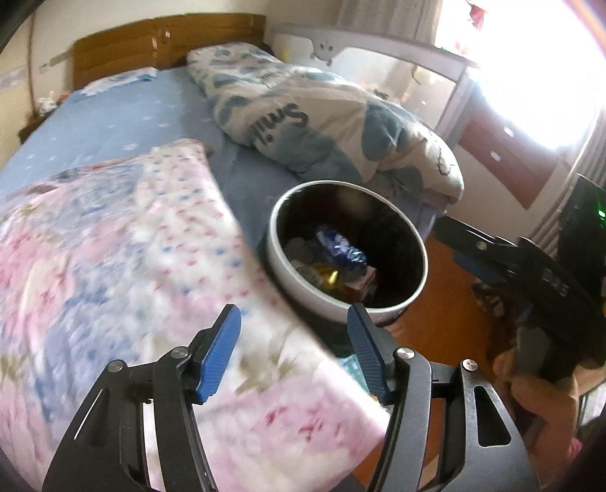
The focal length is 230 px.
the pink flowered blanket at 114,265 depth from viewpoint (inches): 8
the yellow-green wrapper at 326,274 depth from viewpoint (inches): 10
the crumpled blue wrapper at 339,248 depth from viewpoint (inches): 11
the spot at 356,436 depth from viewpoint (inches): 5
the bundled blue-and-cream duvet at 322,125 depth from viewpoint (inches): 16
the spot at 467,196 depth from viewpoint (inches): 47
